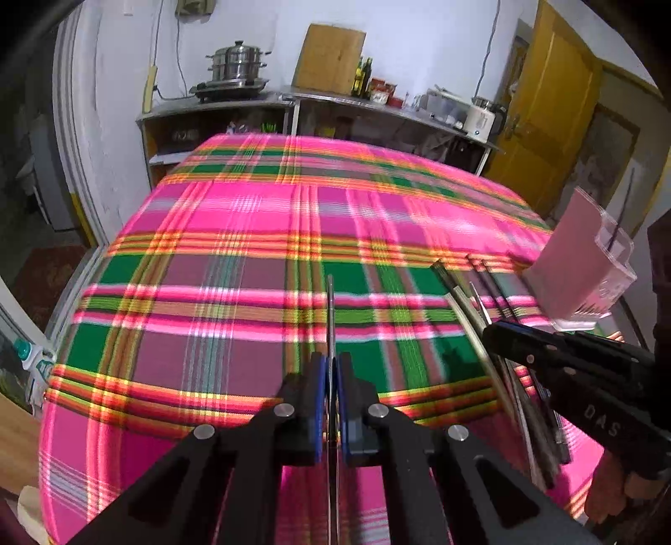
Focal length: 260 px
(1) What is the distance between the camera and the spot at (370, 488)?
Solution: I'd estimate 10.9cm.
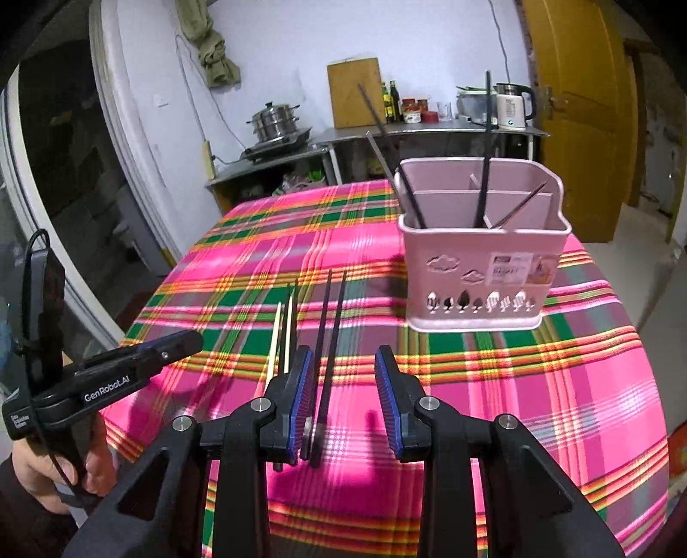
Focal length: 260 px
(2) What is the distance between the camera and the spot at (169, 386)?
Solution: I'd estimate 26.0cm.
